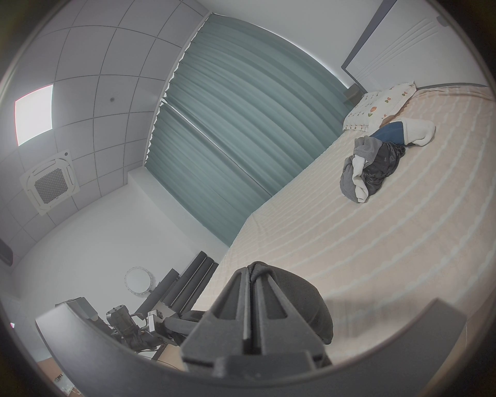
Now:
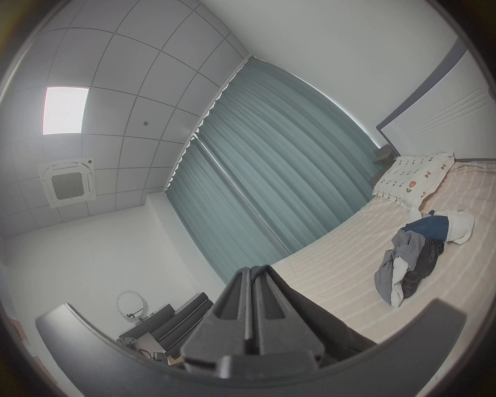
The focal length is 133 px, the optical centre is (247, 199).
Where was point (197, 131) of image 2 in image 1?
[164, 96]
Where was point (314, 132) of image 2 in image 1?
[281, 77]
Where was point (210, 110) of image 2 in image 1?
[175, 72]
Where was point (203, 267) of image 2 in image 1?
[196, 228]
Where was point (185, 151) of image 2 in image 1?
[156, 119]
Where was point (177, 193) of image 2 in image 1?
[157, 163]
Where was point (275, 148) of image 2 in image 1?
[245, 97]
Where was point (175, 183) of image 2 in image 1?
[153, 154]
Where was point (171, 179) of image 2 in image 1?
[148, 151]
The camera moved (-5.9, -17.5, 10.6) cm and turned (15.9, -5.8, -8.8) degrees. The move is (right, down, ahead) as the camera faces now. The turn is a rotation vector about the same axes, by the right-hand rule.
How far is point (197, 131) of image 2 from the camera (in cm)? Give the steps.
In image 1: (164, 96)
Lens distortion: too large to triangulate
Depth ≈ 221.2 cm
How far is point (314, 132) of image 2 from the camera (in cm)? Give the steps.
In image 1: (281, 77)
Lens distortion: too large to triangulate
Depth ≈ 138.9 cm
